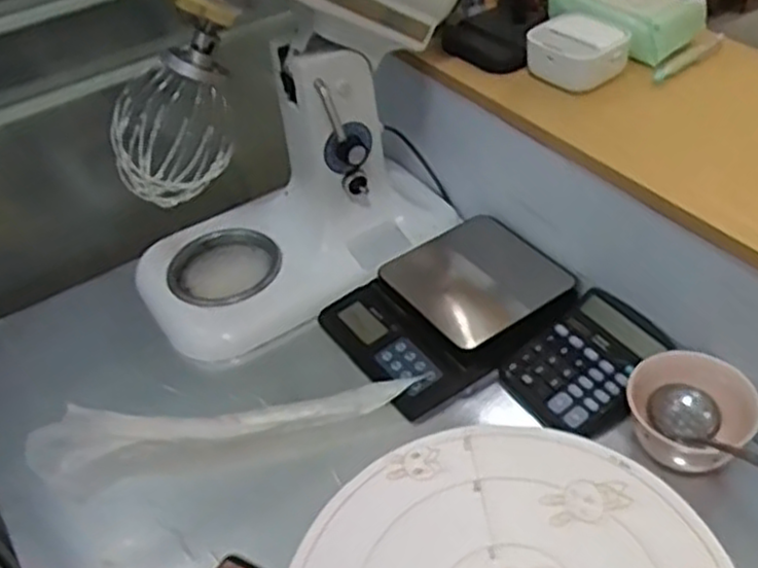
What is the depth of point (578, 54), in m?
0.832
